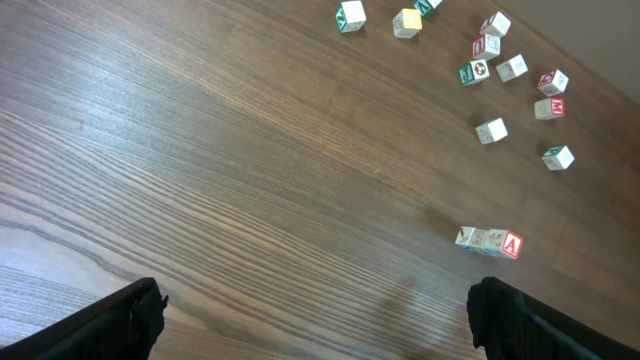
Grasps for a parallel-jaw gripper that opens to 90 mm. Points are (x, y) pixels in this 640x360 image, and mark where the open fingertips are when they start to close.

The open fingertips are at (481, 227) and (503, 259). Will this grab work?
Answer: Yes

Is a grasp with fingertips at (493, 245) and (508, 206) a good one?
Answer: No

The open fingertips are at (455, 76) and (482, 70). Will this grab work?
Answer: Yes

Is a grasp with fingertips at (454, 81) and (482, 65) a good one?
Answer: Yes

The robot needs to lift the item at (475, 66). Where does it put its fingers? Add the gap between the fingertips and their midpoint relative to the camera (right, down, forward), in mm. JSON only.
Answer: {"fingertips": [[461, 58], [478, 89]], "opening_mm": 58, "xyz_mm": [246, -175, 531]}

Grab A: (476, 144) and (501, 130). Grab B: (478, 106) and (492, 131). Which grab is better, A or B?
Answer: A

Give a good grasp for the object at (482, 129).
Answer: [[478, 120], [492, 145]]

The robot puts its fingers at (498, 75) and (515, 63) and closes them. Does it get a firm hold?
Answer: Yes

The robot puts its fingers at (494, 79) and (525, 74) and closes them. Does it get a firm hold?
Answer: Yes

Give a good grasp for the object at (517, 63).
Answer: [[508, 87], [510, 56]]

